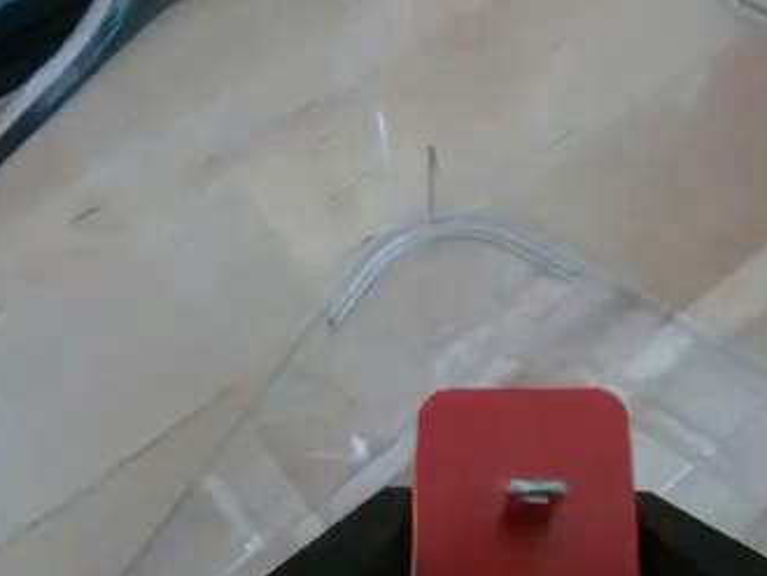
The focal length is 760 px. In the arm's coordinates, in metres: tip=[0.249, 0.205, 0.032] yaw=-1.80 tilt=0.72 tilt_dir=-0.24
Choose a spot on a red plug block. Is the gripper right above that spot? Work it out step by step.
Red plug block: at (532, 574)
Where the gripper would land: (512, 522)
Gap right in the picture ≈ 0.000 m
Gap up in the picture ≈ -0.009 m
Picture right, in the arm's axes = (cos(yaw), sin(yaw)) = (cos(-1.80), sin(-1.80)) = (-0.227, -0.974)
Picture up, in the arm's axes = (-sin(yaw), cos(yaw)) = (0.974, -0.227)
Move = gap right × picture right + gap up × picture up = 0.000 × (-0.227, -0.974) + (-0.009) × (0.974, -0.227) = (-0.009, 0.002) m
Target = tip + move = (0.249, 0.205) + (-0.009, 0.002) = (0.240, 0.207) m
Length of the move = √((-0.009)² + 0.002²) = 0.009 m
Lined up (within 0.02 m)? 0.009 < 0.02, so yes
